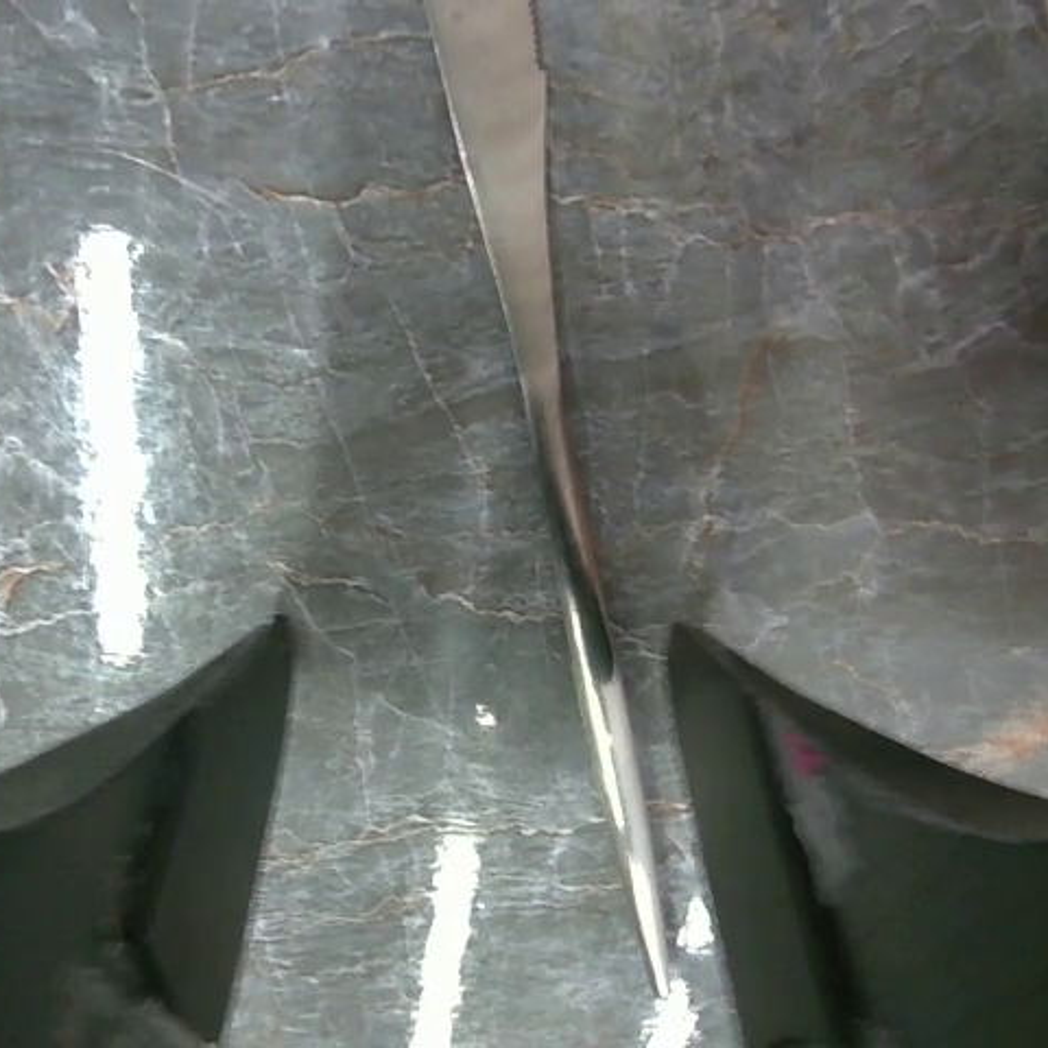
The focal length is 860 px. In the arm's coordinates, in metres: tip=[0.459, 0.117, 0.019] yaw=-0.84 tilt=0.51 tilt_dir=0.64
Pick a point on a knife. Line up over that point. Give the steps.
Knife: at (485, 38)
Where the gripper would land: (476, 629)
Gap right in the image ≈ 0.001 m
Gap up in the image ≈ 0.094 m
Image right, in the arm's axes = (cos(yaw), sin(yaw)) = (cos(-0.84), sin(-0.84)) = (0.667, -0.745)
Image up, in the arm's axes = (-sin(yaw), cos(yaw)) = (0.745, 0.667)
Move = gap right · image right + gap up · image up = 0.001 · (0.667, -0.745) + 0.094 · (0.745, 0.667) = (0.071, 0.062) m
Target = tip + move = (0.459, 0.117) + (0.071, 0.062) = (0.530, 0.179) m
Length of the move = √(0.071² + 0.062²) = 0.094 m
Lined up to begin with (within 0.02 m)? 0.094 ≥ 0.02, so no
